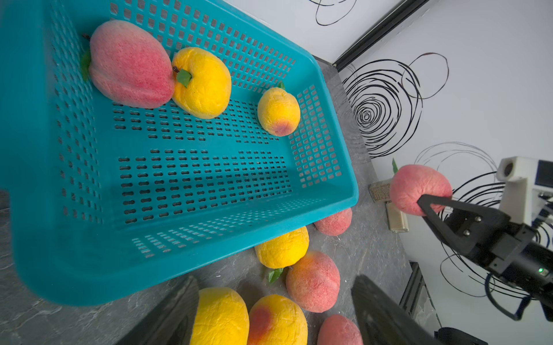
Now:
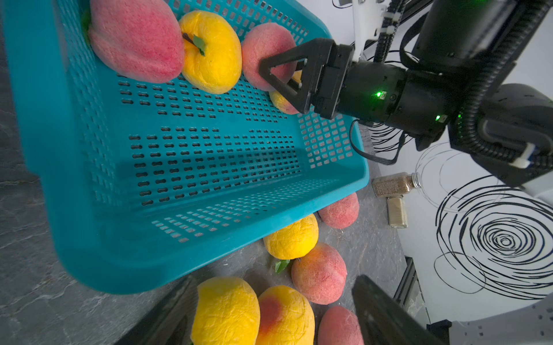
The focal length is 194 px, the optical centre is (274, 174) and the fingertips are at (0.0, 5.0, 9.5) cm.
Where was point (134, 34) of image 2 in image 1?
[126, 69]
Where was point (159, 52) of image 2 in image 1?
[150, 82]
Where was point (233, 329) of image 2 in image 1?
[219, 337]
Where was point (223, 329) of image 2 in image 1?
[209, 336]
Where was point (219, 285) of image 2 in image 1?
[207, 295]
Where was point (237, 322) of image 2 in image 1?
[224, 329]
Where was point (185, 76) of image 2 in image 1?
[177, 103]
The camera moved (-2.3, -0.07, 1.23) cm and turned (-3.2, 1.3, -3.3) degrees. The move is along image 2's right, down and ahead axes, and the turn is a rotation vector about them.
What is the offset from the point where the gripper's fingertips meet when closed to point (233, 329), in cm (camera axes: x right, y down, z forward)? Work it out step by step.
In image 1: (219, 337)
Lens distortion: small
With the camera's turn undone = (219, 337) rotated by (3.2, -1.3, 3.3) degrees = (208, 317)
Parallax in x = 208 − 233 = -25 px
Pixels from centre = 208 − 274 = -66 px
Depth = (focal length × move right − pixels from centre × move ahead) / parallax = (194 × (-2.3) − (-66) × 1.23) / (-25) = (-446.2 − (-81.18)) / (-25) = -365.02 / (-25) = 14.6 cm
Right of the camera ≈ -3.1 cm
Down from the camera ≈ 11.0 cm
From the fingertips = (right, down, depth) − fingertips = (-3.1, 11.0, 14.6) − (0.0, 5.0, 9.5) = (-3.1, 6.0, 5.1) cm
Between the fingers? no
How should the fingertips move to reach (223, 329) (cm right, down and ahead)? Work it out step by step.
In image 1: (209, 336)
Lens distortion: small
With the camera's turn undone = (209, 336) rotated by (3.2, -1.3, 3.3) degrees = (198, 316)
Parallax in x = 198 − 223 = -25 px
Pixels from centre = 198 − 274 = -76 px
Depth = (focal length × move right − pixels from centre × move ahead) / parallax = (194 × (-2.3) − (-76) × 1.23) / (-25) = (-446.2 − (-93.48)) / (-25) = -352.72 / (-25) = 14.1 cm
Right of the camera ≈ -3.7 cm
Down from the camera ≈ 10.6 cm
From the fingertips = (right, down, depth) − fingertips = (-3.7, 10.6, 14.1) − (0.0, 5.0, 9.5) = (-3.7, 5.6, 4.6) cm
Between the fingers? no
